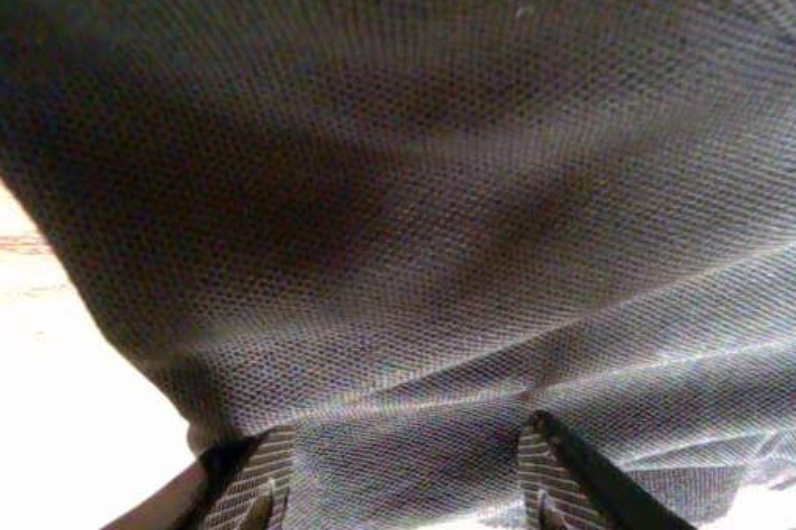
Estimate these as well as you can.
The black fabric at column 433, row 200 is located 5.1 centimeters from the end effector's fingertips.
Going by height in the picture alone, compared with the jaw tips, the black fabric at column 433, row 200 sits higher.
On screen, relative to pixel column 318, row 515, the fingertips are higher.
